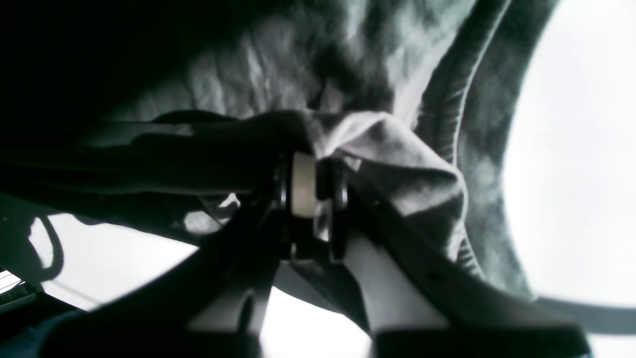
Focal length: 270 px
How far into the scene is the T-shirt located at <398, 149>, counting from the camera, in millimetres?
121 mm.
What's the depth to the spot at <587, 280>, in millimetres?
127 mm.
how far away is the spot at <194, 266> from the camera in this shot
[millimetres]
61 mm.
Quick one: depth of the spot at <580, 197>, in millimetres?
121 mm.
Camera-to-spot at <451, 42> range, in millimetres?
126 mm.
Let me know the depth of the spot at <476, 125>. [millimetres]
128 mm.
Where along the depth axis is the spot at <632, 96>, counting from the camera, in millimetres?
107 mm.
